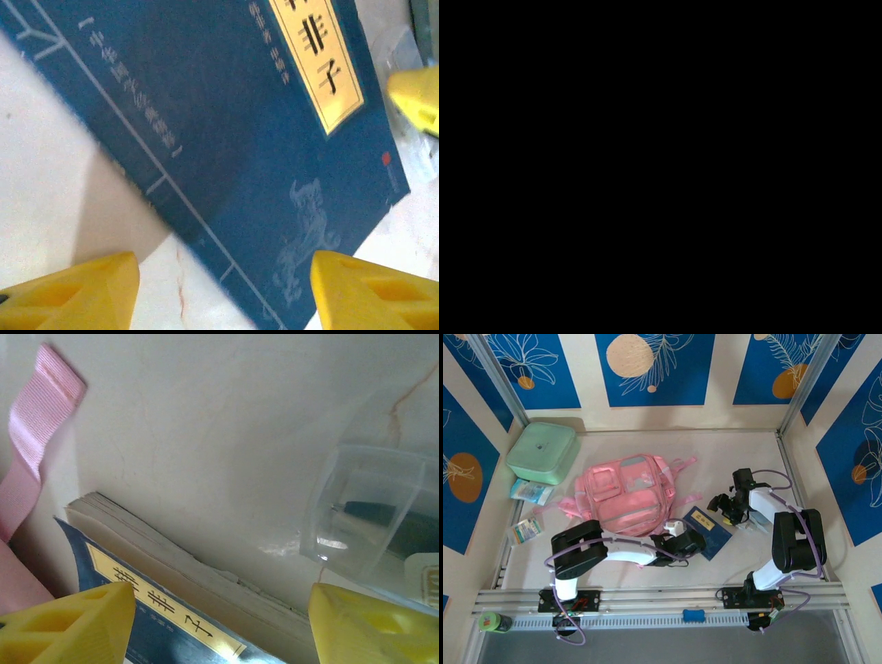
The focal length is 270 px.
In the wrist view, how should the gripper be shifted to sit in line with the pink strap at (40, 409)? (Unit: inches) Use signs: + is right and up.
[-4, +2]
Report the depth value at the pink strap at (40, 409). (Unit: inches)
5
